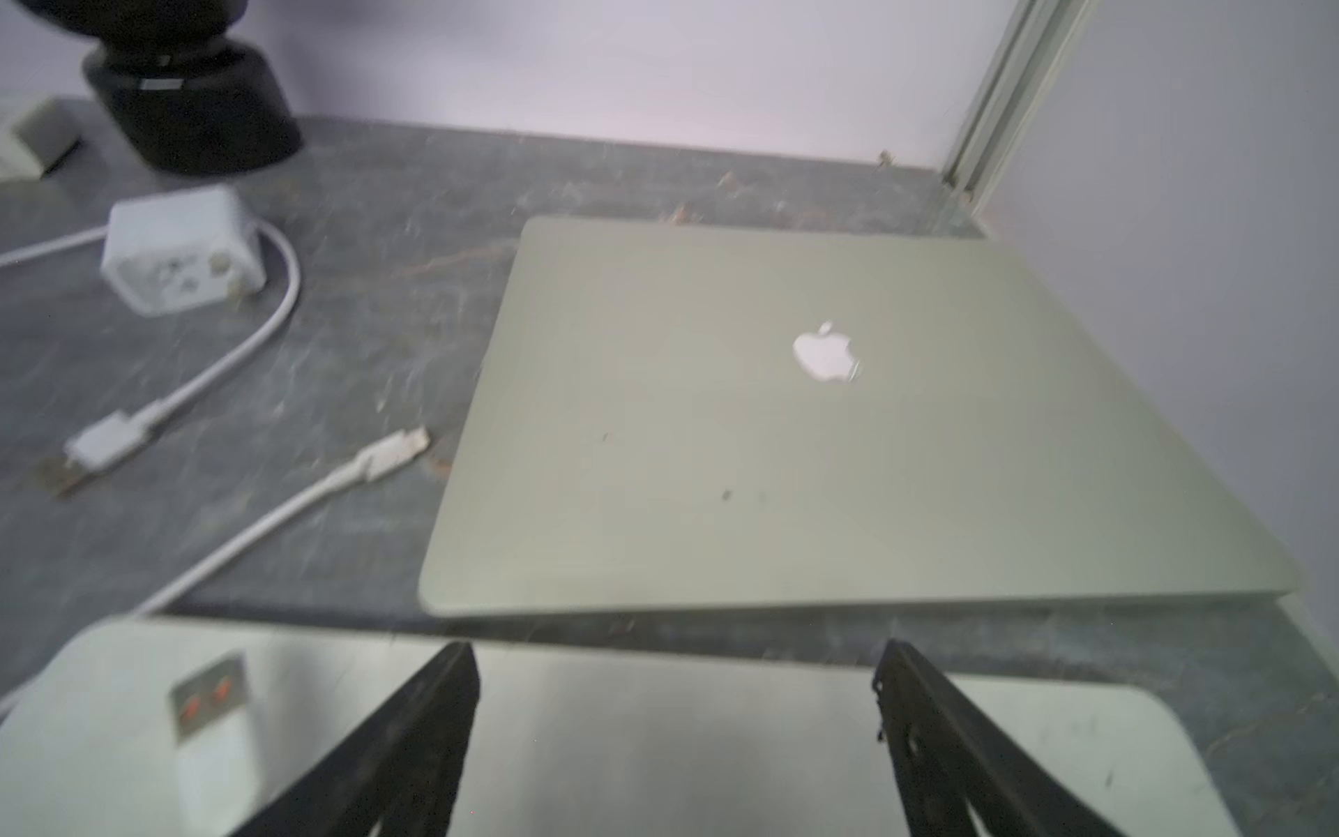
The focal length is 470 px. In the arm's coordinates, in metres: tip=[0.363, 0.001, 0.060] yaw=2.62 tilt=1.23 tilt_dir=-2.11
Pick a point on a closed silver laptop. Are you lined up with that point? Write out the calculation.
Closed silver laptop: at (797, 434)
Going straight down, the gripper lands at: (665, 718)
Offset right in the picture ≈ 0.049 m
Offset up in the picture ≈ 0.089 m
Picture right, in the arm's axes = (cos(yaw), sin(yaw)) = (cos(2.62), sin(2.62)) = (-0.867, 0.498)
Picture up, in the arm's axes = (-sin(yaw), cos(yaw)) = (-0.498, -0.867)
Move = offset right * picture right + offset up * picture up = 0.049 * (-0.867, 0.498) + 0.089 * (-0.498, -0.867) = (-0.087, -0.053) m
Target = tip + move = (0.363, 0.001) + (-0.087, -0.053) = (0.276, -0.052) m
Distance to move = sqrt((-0.087)^2 + (-0.053)^2) = 0.102 m
Lined up (within 0.02 m)? 0.102 >= 0.02, so no
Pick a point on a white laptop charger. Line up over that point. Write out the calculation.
White laptop charger: at (182, 260)
Going straight down, the gripper lands at: (665, 718)
Offset right in the picture ≈ -0.221 m
Offset up in the picture ≈ 0.158 m
Picture right, in the arm's axes = (cos(yaw), sin(yaw)) = (cos(2.62), sin(2.62)) = (-0.867, 0.498)
Picture up, in the arm's axes = (-sin(yaw), cos(yaw)) = (-0.498, -0.867)
Move = offset right * picture right + offset up * picture up = -0.221 * (-0.867, 0.498) + 0.158 * (-0.498, -0.867) = (0.113, -0.247) m
Target = tip + move = (0.363, 0.001) + (0.113, -0.247) = (0.476, -0.246) m
Distance to move = sqrt(0.113^2 + (-0.247)^2) = 0.272 m
Lined up to begin with (within 0.02 m)? 0.272 >= 0.02, so no
